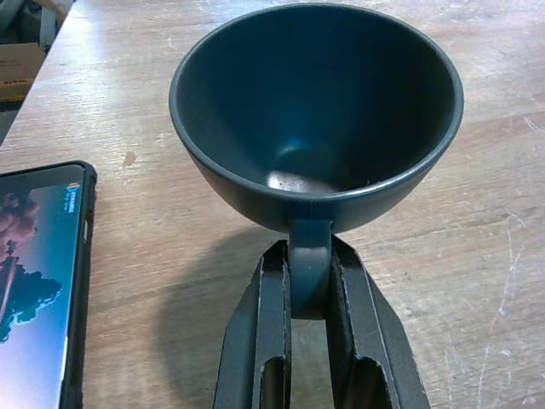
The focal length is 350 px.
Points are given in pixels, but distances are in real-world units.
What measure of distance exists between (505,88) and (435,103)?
224 mm

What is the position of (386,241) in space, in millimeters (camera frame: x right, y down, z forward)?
(56, 19, 177)

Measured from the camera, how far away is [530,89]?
0.895 ft

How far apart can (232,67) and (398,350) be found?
111 mm

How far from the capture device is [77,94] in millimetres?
280

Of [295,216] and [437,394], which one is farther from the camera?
[437,394]

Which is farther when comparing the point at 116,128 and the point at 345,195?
the point at 116,128

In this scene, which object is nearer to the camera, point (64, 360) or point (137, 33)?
point (64, 360)

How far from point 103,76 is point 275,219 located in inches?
11.02

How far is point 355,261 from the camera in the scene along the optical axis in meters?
0.087

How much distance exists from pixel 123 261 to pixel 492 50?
356 mm

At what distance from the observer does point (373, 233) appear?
181 mm

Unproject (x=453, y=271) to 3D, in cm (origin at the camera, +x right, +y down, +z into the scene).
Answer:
(8.5, 3.2, 16.5)

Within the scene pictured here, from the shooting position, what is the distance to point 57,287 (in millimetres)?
153

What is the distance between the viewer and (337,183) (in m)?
0.159

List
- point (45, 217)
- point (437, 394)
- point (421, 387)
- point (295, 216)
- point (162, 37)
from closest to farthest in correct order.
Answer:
point (421, 387), point (295, 216), point (437, 394), point (45, 217), point (162, 37)

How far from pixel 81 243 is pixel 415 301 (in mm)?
161

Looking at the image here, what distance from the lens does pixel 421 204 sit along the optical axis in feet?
0.638

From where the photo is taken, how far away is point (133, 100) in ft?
0.899

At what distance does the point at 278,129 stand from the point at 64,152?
160 millimetres

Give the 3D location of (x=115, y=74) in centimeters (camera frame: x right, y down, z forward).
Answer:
(-14.0, -11.3, 30.2)

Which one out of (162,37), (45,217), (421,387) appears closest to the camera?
(421,387)

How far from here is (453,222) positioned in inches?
7.30
